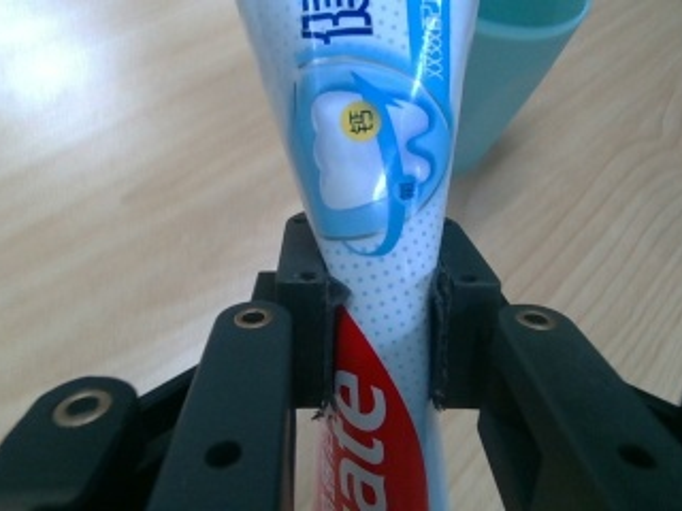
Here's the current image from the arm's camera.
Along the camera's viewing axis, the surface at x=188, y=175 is 241mm out.
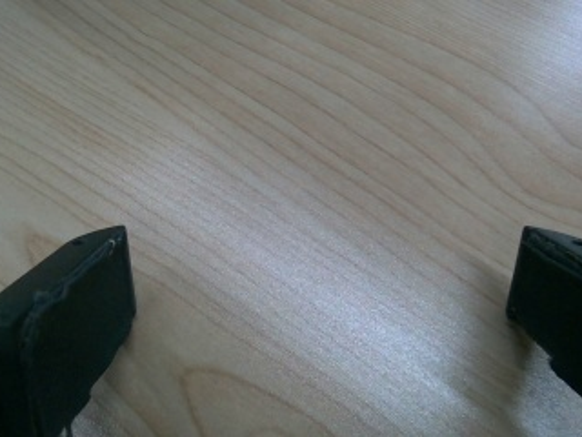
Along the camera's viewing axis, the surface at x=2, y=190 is 114mm out.
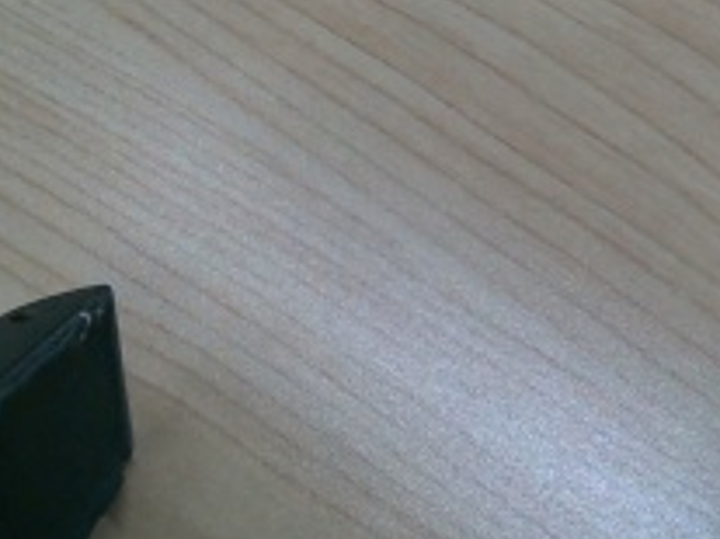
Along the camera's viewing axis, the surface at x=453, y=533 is 93mm out.
